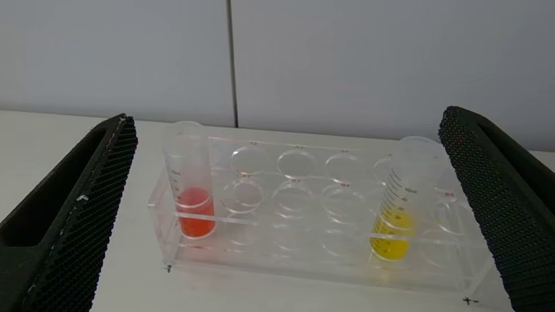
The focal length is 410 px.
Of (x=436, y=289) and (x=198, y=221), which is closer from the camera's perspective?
(x=198, y=221)

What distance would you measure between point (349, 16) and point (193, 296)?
0.889ft

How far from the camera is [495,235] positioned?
0.100 meters

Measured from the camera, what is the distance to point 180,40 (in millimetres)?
390

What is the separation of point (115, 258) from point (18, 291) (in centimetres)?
28.5

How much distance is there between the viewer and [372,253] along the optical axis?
327mm

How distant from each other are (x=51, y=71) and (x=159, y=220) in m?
0.253

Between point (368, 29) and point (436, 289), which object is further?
point (368, 29)

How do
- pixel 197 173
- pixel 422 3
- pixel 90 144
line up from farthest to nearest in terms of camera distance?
pixel 422 3
pixel 197 173
pixel 90 144

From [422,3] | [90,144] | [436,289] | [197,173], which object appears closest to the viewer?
[90,144]

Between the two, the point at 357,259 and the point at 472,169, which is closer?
the point at 472,169

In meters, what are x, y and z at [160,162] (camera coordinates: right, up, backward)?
(-0.120, -0.007, -0.409)

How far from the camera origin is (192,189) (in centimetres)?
27.9

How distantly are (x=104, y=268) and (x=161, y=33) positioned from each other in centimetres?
22.3

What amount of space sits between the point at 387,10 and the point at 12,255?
0.352 m

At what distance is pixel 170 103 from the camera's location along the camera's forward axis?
44.5 cm

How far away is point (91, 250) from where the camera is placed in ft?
0.296

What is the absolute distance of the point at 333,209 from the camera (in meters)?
0.362

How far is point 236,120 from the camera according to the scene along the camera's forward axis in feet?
1.496

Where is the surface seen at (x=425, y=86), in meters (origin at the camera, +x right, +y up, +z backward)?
(0.147, 0.069, -0.407)

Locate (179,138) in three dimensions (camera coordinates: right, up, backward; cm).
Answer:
(-6.5, 1.2, -26.5)

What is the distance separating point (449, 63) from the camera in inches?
15.29

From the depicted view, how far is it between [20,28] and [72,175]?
15.39 inches
